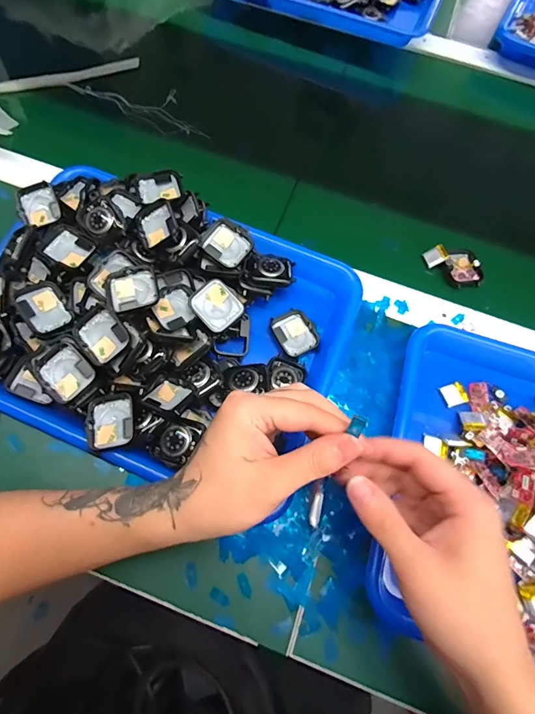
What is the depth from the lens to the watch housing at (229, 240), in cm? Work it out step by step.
Edge pixels: (205, 230), (246, 257)
True size across the view ≈ 4.4 cm
Apparent size = √((246 − 205)² + (257 − 230)²) = 49 px
Focal length ≈ 400 px
Depth = focal length × true size / apparent size = 400 × 4.4 / 49 = 35.9 cm
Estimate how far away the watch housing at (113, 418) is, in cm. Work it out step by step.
Edge pixels: (110, 393), (110, 449)
True size across the view ≈ 4.4 cm
Apparent size = 449 − 393 = 56 px
Depth = focal length × true size / apparent size = 400 × 4.4 / 56 = 31.4 cm
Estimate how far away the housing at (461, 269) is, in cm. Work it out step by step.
Edge pixels: (443, 269), (482, 269)
True size across the view ≈ 4.2 cm
Apparent size = 482 − 443 = 39 px
Depth = focal length × true size / apparent size = 400 × 4.2 / 39 = 43.1 cm
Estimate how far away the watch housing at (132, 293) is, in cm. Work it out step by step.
Edge pixels: (106, 295), (157, 283)
True size across the view ≈ 4.4 cm
Apparent size = √((157 − 106)² + (295 − 283)²) = 52 px
Depth = focal length × true size / apparent size = 400 × 4.4 / 52 = 33.8 cm
